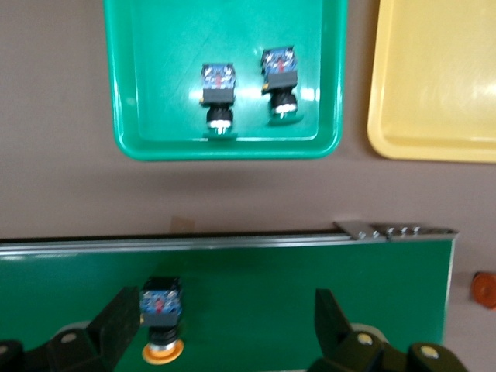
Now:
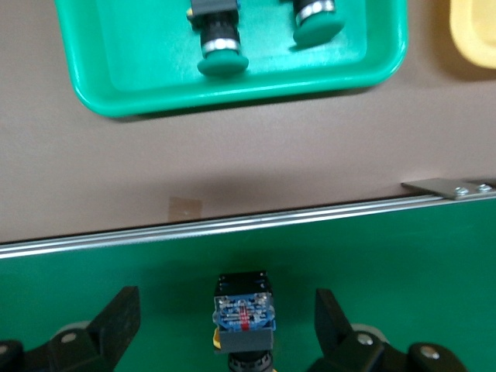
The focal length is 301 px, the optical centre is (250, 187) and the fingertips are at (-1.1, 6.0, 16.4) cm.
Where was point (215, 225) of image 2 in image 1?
[202, 241]
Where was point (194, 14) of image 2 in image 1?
[204, 101]
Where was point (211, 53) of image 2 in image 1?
[213, 128]
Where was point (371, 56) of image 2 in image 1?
[319, 138]
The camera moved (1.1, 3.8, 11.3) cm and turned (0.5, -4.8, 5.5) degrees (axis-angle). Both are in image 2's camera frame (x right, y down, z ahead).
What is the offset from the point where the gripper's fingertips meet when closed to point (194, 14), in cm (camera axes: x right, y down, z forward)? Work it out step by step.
Match in image 1: (204, 101)
Lens distortion: small
Corrected for the turn = (204, 101) rotated by (-0.5, 4.8, -5.5) degrees = (222, 108)
Parallax in y = 108 − 14 = 94 px
Pixels from centre = 108 − 187 = -79 px
Depth = (focal length × move down − pixels from centre × move ahead) ÷ parallax = (301 × 3.8 − (-79) × 11.3) ÷ 94 = (1143.8 − (-892.7)) ÷ 94 = 2036.5 ÷ 94 = 21.7 cm
Right of the camera ≈ -4.1 cm
Down from the camera ≈ -12.7 cm
Offset = (right, down, depth) − fingertips = (-4.1, -12.7, 21.7) − (-1.1, 6.0, 16.4) = (-3.0, -18.7, 5.3) cm
Would the fingertips close on that exact spot? no
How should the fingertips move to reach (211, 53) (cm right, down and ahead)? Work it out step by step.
Match in image 1: (213, 128)
Lens distortion: small
Corrected for the turn = (213, 128) rotated by (-0.5, 4.8, -5.5) degrees = (233, 134)
Parallax in y = 134 − 53 = 81 px
Pixels from centre = 134 − 187 = -53 px
Depth = (focal length × move down − pixels from centre × move ahead) ÷ parallax = (301 × 3.8 − (-53) × 11.3) ÷ 81 = (1143.8 − (-598.9)) ÷ 81 = 1742.7 ÷ 81 = 21.5 cm
Right of the camera = (x − centre x) × depth ÷ focal length = (211 − 250) × 21.5 ÷ 301 = -2.8 cm
Down from the camera = (y − centre y) × depth ÷ focal length = (53 − 187) × 21.5 ÷ 301 = -9.6 cm
Offset = (right, down, depth) − fingertips = (-2.8, -9.6, 21.5) − (-1.1, 6.0, 16.4) = (-1.7, -15.6, 5.1) cm
Would the fingertips close on that exact spot? no
